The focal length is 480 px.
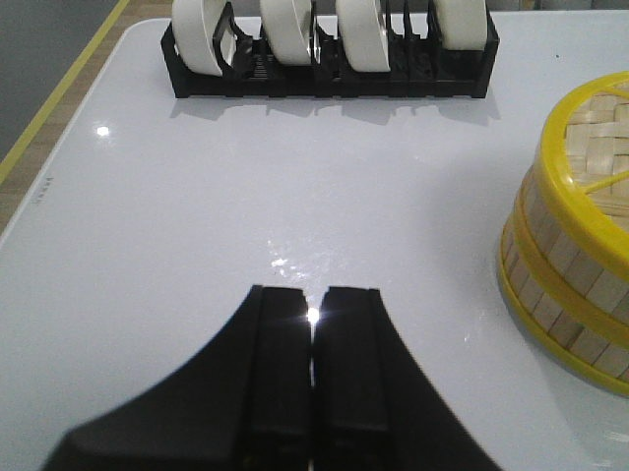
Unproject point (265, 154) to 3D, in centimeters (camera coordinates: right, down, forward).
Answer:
(-5.7, -9.4, 55.8)

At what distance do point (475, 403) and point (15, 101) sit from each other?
6.516 feet

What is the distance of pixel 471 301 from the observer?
1.392ft

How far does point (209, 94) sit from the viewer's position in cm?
63.3

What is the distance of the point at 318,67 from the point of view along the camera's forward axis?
0.604 meters

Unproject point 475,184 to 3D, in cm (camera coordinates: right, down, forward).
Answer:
(17.2, -5.5, 51.4)

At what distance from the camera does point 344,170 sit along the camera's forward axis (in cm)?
53.6

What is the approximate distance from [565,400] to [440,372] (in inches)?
3.59

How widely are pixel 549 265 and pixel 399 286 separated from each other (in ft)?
0.422

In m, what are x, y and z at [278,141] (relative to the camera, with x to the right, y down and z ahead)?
(-0.044, -0.113, 0.572)

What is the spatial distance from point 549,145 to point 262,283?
0.855ft

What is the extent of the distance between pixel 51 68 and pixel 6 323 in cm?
194.1

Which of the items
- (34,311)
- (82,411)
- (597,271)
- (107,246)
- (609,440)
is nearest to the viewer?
(597,271)

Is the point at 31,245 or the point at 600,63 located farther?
the point at 600,63

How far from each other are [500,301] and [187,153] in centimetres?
37.2

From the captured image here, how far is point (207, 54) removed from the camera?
584 millimetres

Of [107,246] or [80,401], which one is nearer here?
[80,401]

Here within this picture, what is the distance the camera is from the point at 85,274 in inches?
18.01

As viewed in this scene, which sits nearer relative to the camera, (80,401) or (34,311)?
(80,401)

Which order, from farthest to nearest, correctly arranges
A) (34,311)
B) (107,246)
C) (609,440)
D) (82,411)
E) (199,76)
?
(199,76) → (107,246) → (34,311) → (82,411) → (609,440)

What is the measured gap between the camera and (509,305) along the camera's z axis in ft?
1.355

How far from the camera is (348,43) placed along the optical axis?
568 millimetres

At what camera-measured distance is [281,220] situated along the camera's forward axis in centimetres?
49.2
